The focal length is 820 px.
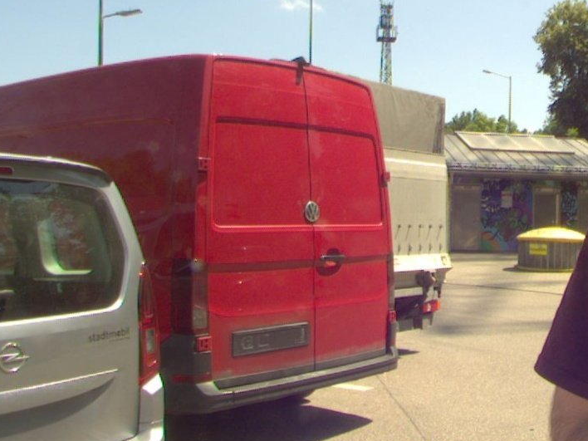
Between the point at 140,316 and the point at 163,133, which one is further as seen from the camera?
the point at 163,133

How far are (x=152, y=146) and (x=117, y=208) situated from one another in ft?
4.46

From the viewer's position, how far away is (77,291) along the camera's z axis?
3.81 metres

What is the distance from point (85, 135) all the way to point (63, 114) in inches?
13.3

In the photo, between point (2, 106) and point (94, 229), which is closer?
point (94, 229)

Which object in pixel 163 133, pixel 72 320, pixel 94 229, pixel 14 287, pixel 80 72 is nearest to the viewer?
pixel 14 287

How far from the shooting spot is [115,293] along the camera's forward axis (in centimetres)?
402

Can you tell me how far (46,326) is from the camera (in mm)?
3696

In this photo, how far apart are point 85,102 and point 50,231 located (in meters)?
1.74

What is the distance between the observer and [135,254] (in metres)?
4.16

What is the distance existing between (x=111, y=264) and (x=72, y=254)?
0.26 m

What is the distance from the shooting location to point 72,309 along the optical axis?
12.6 feet

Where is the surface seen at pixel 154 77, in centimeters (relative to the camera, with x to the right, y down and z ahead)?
(-94, -88, 549)

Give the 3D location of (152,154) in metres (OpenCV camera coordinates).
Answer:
(-0.92, -0.40, 5.37)

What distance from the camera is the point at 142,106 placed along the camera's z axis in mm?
5520

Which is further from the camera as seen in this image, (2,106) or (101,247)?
(2,106)

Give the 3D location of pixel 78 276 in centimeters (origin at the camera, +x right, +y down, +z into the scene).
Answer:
(-111, 27, 441)

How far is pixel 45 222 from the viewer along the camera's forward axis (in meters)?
3.88

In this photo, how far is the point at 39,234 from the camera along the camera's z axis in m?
4.56

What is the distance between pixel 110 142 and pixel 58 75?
953 millimetres

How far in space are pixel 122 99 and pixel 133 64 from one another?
233 mm

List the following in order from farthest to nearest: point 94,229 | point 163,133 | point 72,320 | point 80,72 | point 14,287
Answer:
point 80,72 → point 163,133 → point 94,229 → point 72,320 → point 14,287

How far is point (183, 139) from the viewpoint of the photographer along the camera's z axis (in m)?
5.19
